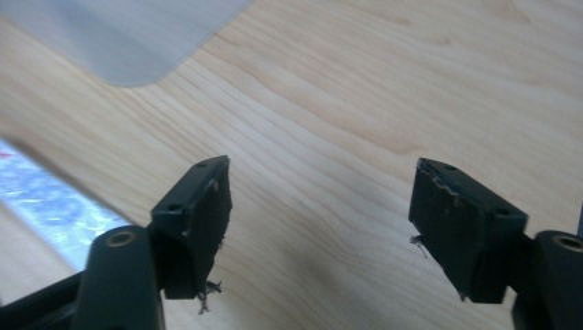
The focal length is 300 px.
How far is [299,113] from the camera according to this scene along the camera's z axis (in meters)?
0.181

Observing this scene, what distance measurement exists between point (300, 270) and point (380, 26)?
0.181 metres

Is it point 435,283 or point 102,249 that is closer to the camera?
point 102,249

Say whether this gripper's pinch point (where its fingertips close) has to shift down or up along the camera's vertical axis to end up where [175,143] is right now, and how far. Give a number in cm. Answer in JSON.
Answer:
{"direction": "up", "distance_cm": 2.1}

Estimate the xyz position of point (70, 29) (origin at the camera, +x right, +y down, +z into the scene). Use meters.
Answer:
(-0.145, -0.090, 0.195)

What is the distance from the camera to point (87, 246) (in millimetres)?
131

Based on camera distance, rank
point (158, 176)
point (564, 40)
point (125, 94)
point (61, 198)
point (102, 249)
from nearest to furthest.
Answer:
point (102, 249)
point (61, 198)
point (158, 176)
point (125, 94)
point (564, 40)

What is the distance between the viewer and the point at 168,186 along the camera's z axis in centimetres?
15.5

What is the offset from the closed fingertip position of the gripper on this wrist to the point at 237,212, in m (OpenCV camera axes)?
(-0.036, 0.016, 0.040)

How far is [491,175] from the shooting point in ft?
0.569

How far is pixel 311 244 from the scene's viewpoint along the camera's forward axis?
0.148m

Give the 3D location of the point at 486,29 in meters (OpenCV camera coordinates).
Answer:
(0.151, -0.105, 0.228)

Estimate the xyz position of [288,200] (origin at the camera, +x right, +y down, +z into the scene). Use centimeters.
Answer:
(-0.1, 1.8, 15.7)

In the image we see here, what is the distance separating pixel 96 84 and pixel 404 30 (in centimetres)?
21.2

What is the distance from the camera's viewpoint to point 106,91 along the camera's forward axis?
17.7 centimetres

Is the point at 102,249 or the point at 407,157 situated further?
the point at 407,157

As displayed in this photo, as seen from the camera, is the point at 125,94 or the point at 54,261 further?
the point at 125,94

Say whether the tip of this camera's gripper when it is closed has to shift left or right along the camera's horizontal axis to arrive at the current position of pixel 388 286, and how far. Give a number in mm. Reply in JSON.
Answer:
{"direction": "right", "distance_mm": 38}

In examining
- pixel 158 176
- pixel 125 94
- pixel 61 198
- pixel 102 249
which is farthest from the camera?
pixel 125 94

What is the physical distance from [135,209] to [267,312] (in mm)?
82

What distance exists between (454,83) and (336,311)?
0.166 metres

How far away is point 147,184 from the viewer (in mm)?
154

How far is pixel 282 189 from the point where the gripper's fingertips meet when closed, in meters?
0.049

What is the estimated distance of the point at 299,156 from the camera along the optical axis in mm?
169

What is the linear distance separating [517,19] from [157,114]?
27.9cm

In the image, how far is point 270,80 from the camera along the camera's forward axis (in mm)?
190

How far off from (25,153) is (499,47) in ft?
1.029
